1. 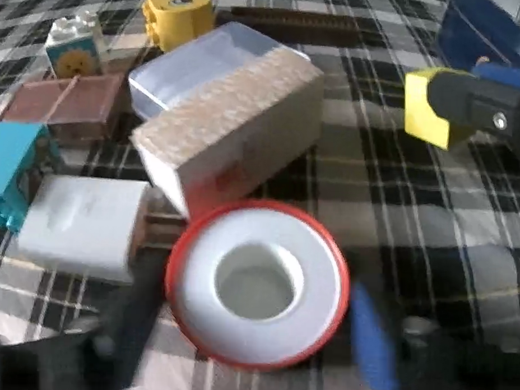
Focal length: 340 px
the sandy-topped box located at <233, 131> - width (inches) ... 2
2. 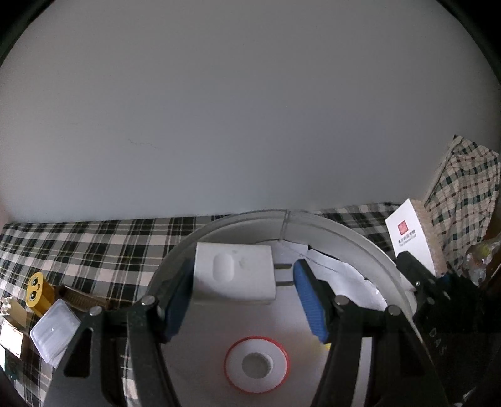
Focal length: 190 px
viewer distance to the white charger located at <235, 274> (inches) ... 4
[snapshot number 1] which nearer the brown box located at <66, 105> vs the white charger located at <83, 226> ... white charger
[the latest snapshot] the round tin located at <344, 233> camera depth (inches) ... 9
